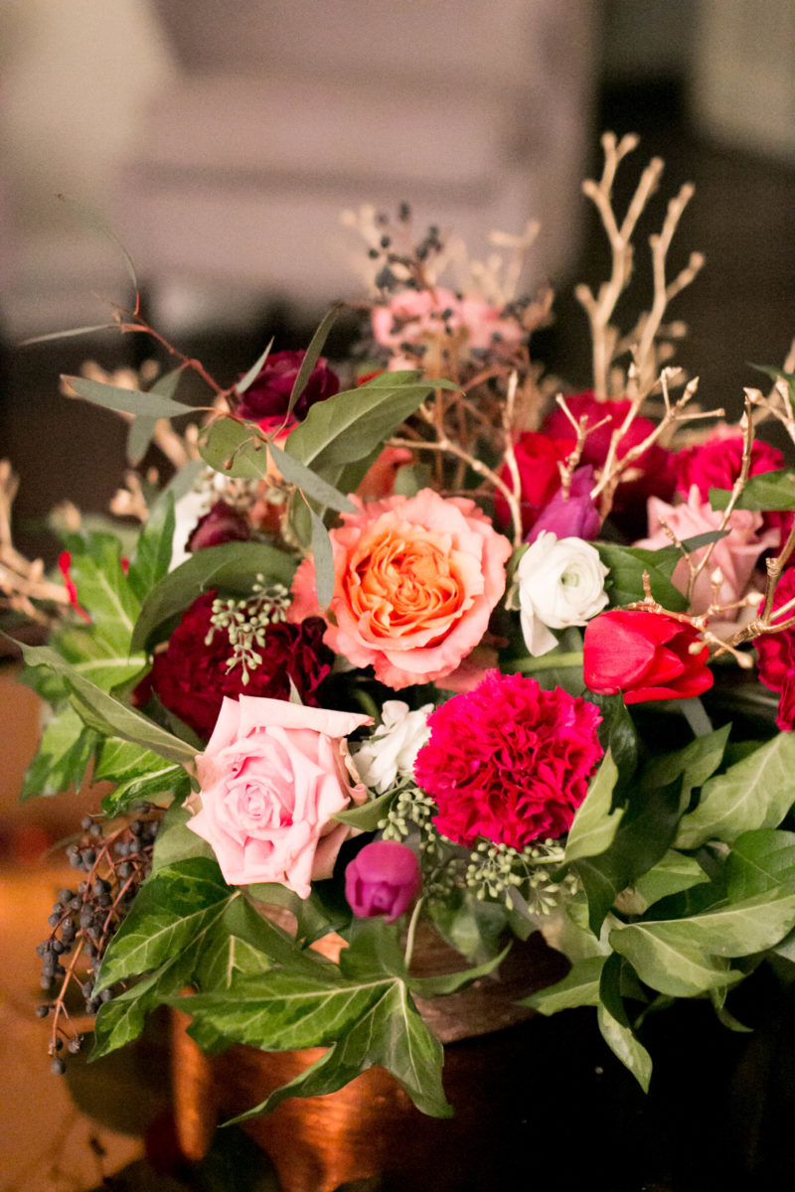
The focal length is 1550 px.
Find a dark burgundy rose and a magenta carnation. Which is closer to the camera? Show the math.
Dark burgundy rose: at (210, 677), depth ≈ 63.5 cm
Magenta carnation: at (509, 762), depth ≈ 57.5 cm
Compare the depths: 57.5 < 63.5
Answer: magenta carnation
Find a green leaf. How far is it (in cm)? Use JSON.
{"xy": [383, 1048], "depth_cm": 57.4}
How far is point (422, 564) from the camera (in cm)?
62.6
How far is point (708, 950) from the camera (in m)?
0.576
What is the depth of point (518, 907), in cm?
61.6
